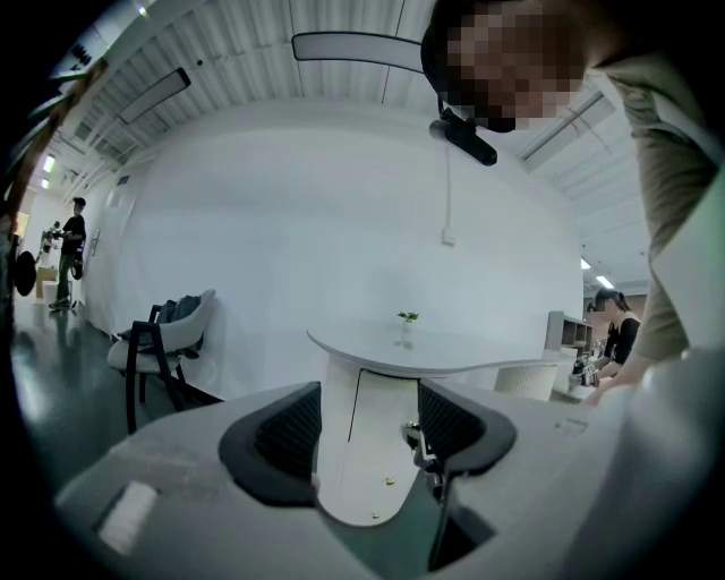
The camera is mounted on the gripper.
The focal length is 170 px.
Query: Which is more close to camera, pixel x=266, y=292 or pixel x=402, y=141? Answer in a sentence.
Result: That's pixel x=266, y=292.
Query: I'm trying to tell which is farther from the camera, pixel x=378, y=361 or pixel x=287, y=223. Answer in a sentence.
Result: The more distant is pixel x=287, y=223.
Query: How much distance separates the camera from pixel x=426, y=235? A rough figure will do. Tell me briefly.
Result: Estimated at 94 cm.
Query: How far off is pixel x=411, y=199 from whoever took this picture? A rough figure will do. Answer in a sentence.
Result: The depth is 94 cm.
